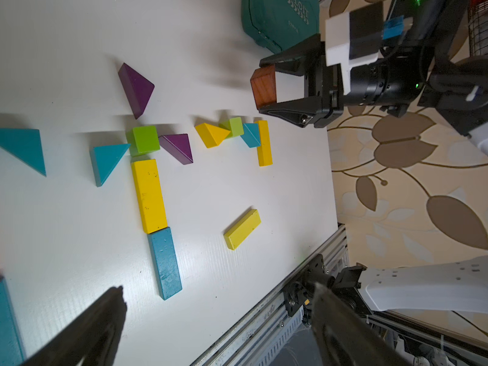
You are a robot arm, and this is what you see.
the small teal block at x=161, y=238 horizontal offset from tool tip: 0.078 m left.
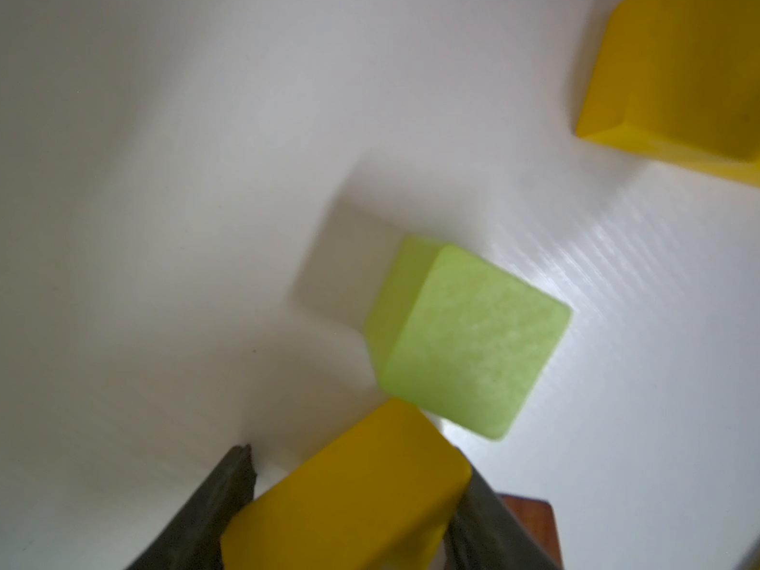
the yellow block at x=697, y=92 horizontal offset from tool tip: 0.070 m right.
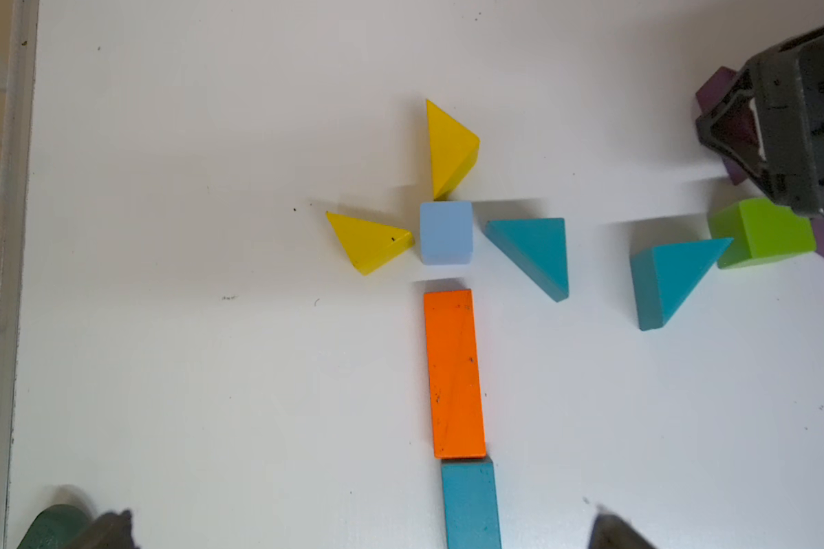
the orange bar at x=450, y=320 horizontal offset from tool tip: 0.054 m right.
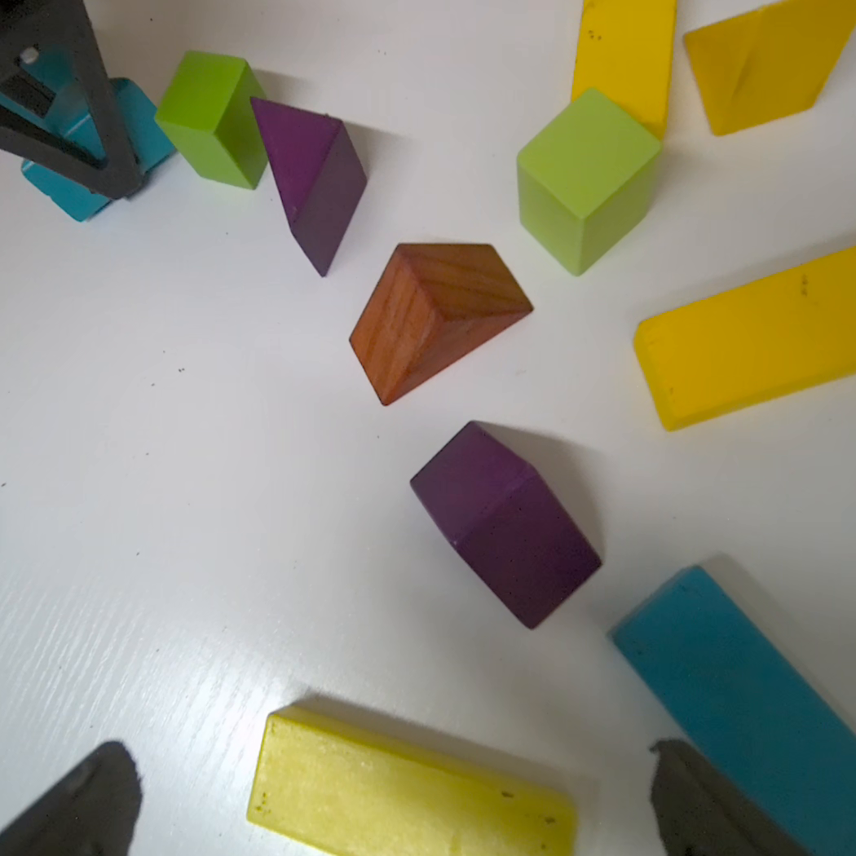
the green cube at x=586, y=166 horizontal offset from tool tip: 0.057 m right.
